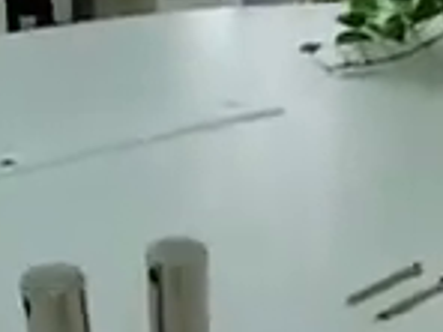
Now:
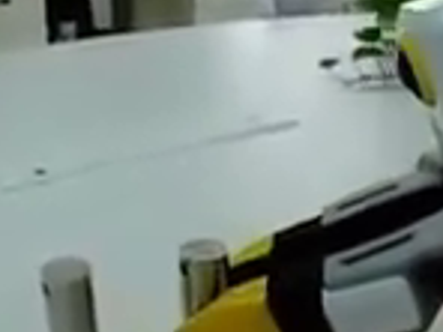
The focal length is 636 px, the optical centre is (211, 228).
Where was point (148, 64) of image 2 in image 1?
[116, 50]
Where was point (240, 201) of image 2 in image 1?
[223, 194]
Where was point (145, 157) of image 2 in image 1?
[122, 146]
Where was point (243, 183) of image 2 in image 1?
[233, 174]
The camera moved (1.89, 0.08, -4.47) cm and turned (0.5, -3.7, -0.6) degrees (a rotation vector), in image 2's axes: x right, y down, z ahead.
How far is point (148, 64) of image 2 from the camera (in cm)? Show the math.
In image 1: (116, 50)
Lens distortion: too large to triangulate
Estimated depth: about 88.1 cm
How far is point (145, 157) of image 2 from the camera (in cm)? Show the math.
In image 1: (122, 146)
Lens distortion: small
With the camera's turn undone = (122, 146) rotated by (-0.5, 3.7, 0.6) degrees = (164, 151)
Disparity in x = 164 - 145 = 19 px
Pixels from centre = 164 - 211 = -47 px
Depth = (focal length * move right - pixels from centre * move ahead) / disparity = (636 * 1.89 - (-47) * (-4.47)) / 19 = (1202.04 - 210.09) / 19 = 991.95 / 19 = 52.2 cm
